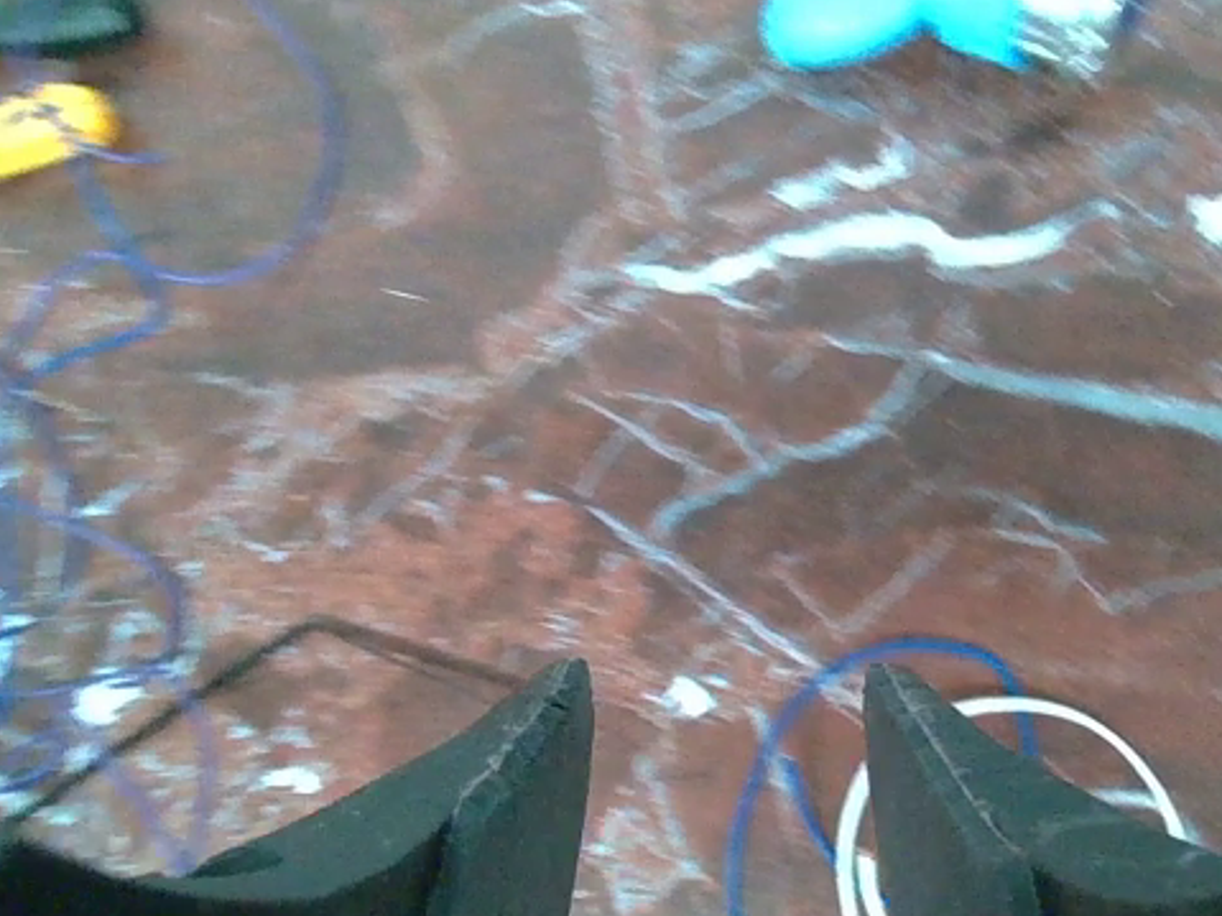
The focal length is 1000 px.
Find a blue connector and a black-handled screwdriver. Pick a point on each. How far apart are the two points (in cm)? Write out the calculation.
Blue connector: pixel (1014, 3), depth ≈ 22.9 cm
Black-handled screwdriver: pixel (72, 21), depth ≈ 30.3 cm
Difference across the image ≈ 26.9 cm
Depth difference = 30.3 − 22.9 = 7.4 cm
Total distance = √(difference across the image² + depth difference²) = √(26.9² + 7.4²) = 27.9 cm
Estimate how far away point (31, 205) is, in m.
0.312
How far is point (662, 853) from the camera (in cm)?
24.7
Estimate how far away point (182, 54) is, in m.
0.309
